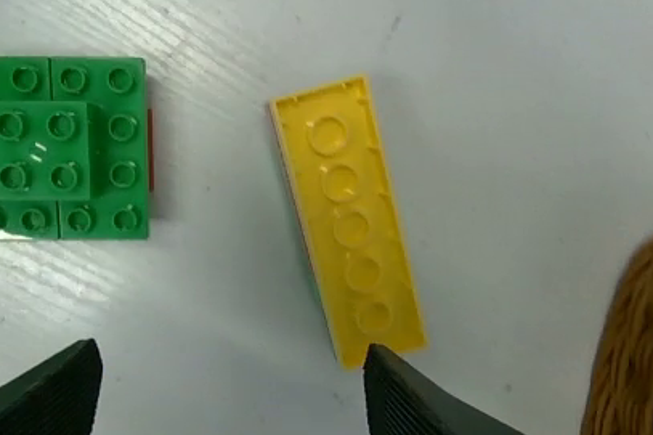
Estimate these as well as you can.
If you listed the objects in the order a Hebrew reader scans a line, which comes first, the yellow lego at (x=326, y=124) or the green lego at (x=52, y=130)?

The yellow lego

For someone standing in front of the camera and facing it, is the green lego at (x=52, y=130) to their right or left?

Right

